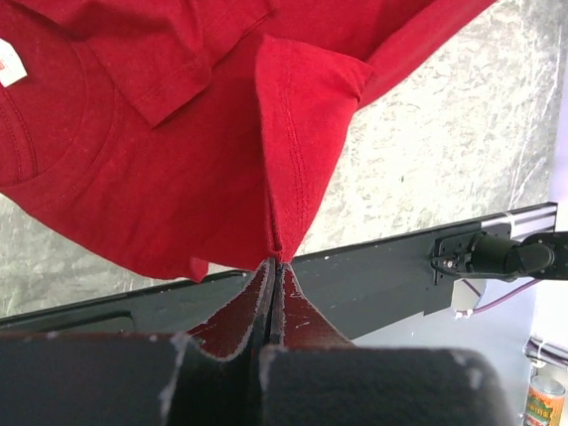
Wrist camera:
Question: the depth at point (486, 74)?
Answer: 55.2 cm

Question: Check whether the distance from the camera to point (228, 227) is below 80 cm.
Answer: yes

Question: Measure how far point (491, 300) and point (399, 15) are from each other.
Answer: 51.2 cm

